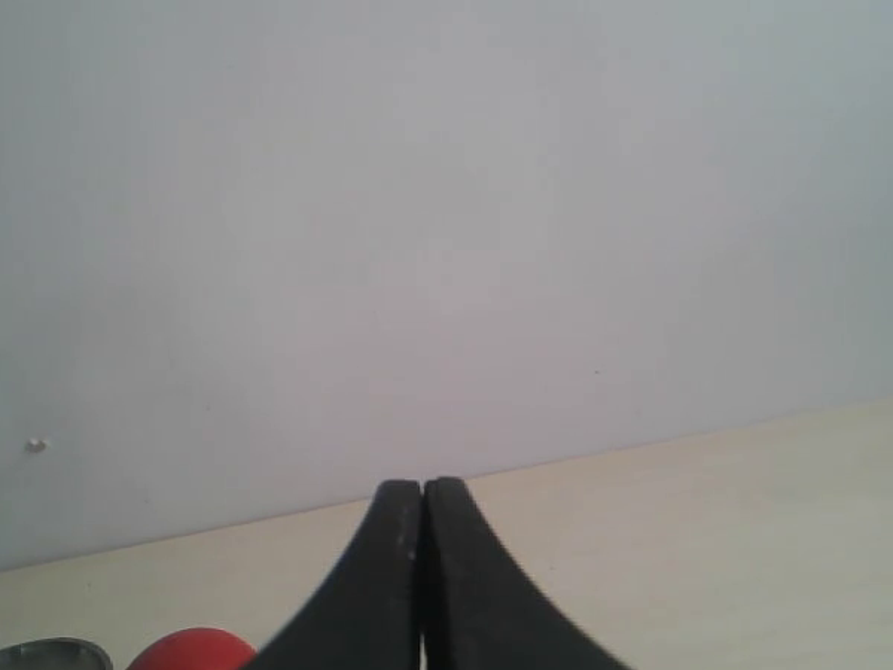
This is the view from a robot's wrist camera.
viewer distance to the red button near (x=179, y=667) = 41.0 centimetres.
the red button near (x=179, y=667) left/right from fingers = 12.9 centimetres left.
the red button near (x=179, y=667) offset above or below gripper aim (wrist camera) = 24.5 centimetres down.
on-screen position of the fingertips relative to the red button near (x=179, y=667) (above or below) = Above.
